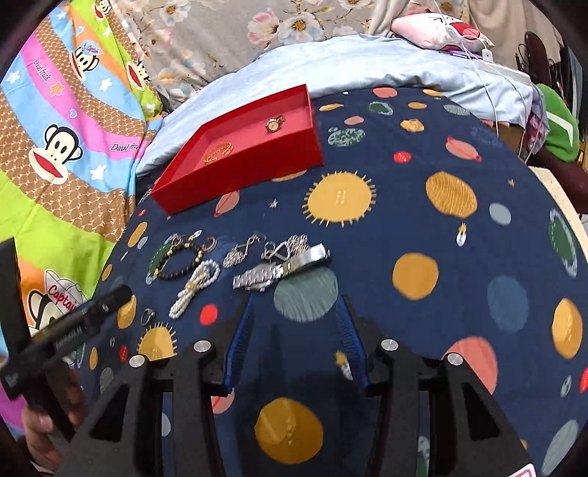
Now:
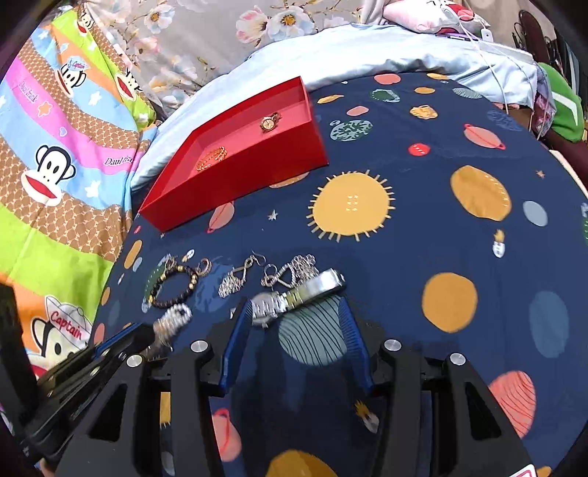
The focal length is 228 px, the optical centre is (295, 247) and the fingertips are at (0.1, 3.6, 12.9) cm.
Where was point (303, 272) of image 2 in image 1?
[297, 248]
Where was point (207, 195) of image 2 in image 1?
[213, 184]
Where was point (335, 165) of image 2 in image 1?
[329, 165]
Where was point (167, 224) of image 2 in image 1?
[174, 207]
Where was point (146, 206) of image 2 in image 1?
[155, 190]
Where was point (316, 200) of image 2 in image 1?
[311, 193]
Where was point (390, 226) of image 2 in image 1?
[369, 218]
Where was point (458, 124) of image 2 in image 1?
[441, 138]
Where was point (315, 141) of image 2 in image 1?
[314, 144]
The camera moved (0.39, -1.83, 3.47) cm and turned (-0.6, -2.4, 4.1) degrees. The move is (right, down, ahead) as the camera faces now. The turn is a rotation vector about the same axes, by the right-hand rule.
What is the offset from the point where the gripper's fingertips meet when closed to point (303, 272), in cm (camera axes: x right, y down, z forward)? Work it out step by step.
In image 1: (297, 248)
Lens distortion: small
Without the rotation = (297, 248) rotated by (0.6, 2.4, -4.1) degrees = (307, 245)
Parallax in y = 245 - 272 = -27 px
Pixels from centre = 245 - 247 = -2 px
Depth = (focal length × move down - pixels from centre × move ahead) / parallax = (228 × (-1.83) - (-2) × 3.47) / (-27) = (-417.24 - (-6.94)) / (-27) = -410.3 / (-27) = 15.2 cm
Right of the camera = (x - centre x) × depth / focal length = (303 - 295) × 15.2 / 228 = 0.5 cm
Down from the camera = (y - centre y) × depth / focal length = (272 - 247) × 15.2 / 228 = 1.7 cm
From the fingertips = (right, down, depth) - fingertips = (0.5, 1.7, 15.2) - (0.1, 3.6, 12.9) = (0.4, -1.9, 2.3) cm
Between the fingers? no
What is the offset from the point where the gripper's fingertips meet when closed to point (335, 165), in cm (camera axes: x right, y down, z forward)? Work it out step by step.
In image 1: (329, 165)
Lens distortion: small
Without the rotation = (329, 165) rotated by (0.6, 2.4, -4.1) degrees = (333, 159)
Parallax in y = 159 - 165 = -6 px, too small to triangulate
Depth by eye ≈ 20.5 cm
Right of the camera ≈ 3.8 cm
Down from the camera ≈ -7.8 cm
From the fingertips = (right, down, depth) - fingertips = (3.8, -7.8, 20.5) - (0.1, 3.6, 12.9) = (3.7, -11.4, 7.6) cm
Between the fingers? no
